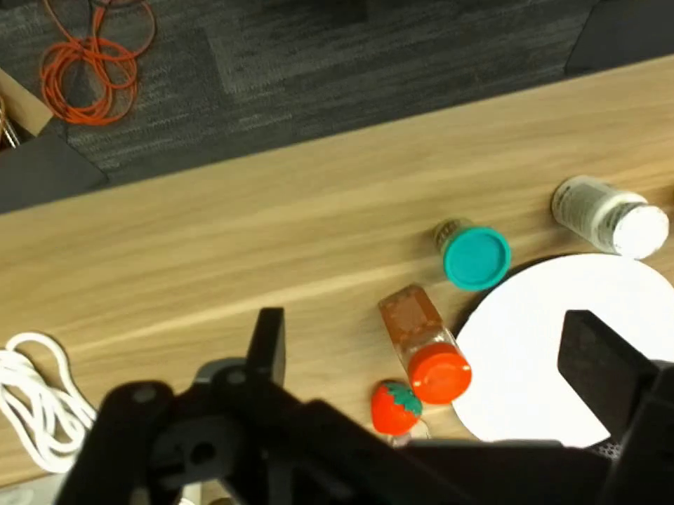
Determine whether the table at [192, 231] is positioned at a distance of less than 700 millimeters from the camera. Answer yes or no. yes
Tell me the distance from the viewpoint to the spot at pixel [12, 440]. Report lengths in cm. 48.0 centimeters
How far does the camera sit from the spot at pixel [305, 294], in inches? 17.5 inches
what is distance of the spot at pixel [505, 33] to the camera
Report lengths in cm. 143.0 centimeters
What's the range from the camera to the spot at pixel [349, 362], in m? 0.472 meters
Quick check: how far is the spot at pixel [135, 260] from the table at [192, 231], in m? 0.053 meters
